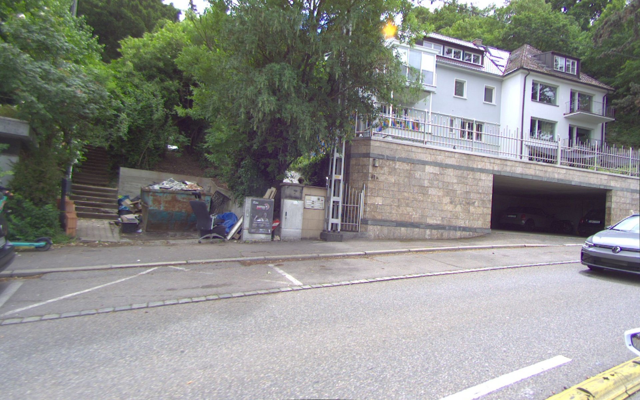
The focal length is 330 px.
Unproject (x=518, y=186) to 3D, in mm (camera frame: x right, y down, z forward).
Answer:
(10615, -821, 17763)

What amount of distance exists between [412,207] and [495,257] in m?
3.56

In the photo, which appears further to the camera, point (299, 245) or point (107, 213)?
point (107, 213)

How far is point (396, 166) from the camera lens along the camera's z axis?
38.0 ft

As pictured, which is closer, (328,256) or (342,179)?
(328,256)

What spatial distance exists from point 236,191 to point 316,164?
4.02 meters

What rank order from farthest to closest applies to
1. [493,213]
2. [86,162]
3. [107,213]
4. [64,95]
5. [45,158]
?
[493,213], [86,162], [107,213], [45,158], [64,95]

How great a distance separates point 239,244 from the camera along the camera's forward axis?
821 centimetres

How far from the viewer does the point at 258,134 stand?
8800 millimetres

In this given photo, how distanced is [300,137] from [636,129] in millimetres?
38936

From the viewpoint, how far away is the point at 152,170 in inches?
542

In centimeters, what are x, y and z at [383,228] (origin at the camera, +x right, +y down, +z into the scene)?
(210, 88, 1133)

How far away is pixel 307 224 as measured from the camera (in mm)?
10051

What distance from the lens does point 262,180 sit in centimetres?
1100

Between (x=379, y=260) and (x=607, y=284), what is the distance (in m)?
4.40

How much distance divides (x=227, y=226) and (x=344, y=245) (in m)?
4.01

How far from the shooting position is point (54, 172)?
305 inches

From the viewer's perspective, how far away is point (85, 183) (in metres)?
11.7

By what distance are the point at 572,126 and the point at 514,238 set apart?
926 inches

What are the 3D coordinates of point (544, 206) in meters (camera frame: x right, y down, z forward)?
(15.45, 0.26, 22.80)

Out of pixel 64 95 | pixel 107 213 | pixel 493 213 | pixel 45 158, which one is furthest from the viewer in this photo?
pixel 493 213

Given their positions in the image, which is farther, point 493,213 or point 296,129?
point 493,213

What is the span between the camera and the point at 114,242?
774 centimetres
